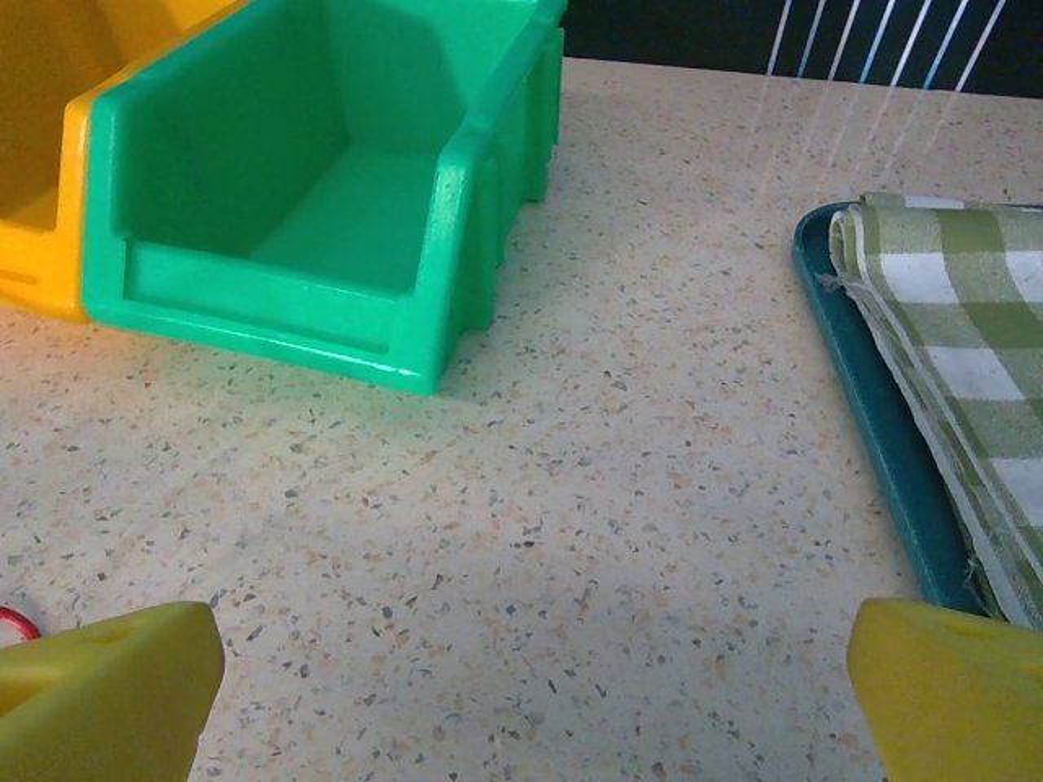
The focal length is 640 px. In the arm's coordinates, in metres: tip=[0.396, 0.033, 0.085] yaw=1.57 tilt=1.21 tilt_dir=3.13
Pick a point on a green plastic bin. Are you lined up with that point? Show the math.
Green plastic bin: at (310, 183)
Spot straight below the gripper: (526, 763)
Offset right in the picture ≈ -0.101 m
Offset up in the picture ≈ 0.240 m
Picture right, in the arm's axes = (cos(yaw), sin(yaw)) = (cos(1.57), sin(1.57)) = (0.001, 1.000)
Picture up, in the arm's axes = (-sin(yaw), cos(yaw)) = (-1.000, 0.001)
Move = offset right × picture right + offset up × picture up = -0.101 × (0.001, 1.000) + 0.240 × (-1.000, 0.001) = (-0.240, -0.101) m
New position = tip + move = (0.396, 0.033) + (-0.240, -0.101) = (0.156, -0.068) m
Length of the move = √((-0.240)² + (-0.101)²) = 0.260 m
Lined up (within 0.02 m)? 0.260 ≥ 0.02, so no
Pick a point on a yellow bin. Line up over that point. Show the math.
Yellow bin: at (67, 49)
Spot straight below the gripper: (526, 763)
Offset right in the picture ≈ -0.215 m
Offset up in the picture ≈ 0.285 m
Picture right, in the arm's axes = (cos(yaw), sin(yaw)) = (cos(1.57), sin(1.57)) = (0.001, 1.000)
Picture up, in the arm's axes = (-sin(yaw), cos(yaw)) = (-1.000, 0.001)
Move = offset right × picture right + offset up × picture up = -0.215 × (0.001, 1.000) + 0.285 × (-1.000, 0.001) = (-0.285, -0.215) m
New position = tip + move = (0.396, 0.033) + (-0.285, -0.215) = (0.111, -0.182) m
Length of the move = √((-0.285)² + (-0.215)²) = 0.357 m
Lined up already (within 0.02 m)? 0.357 ≥ 0.02, so no
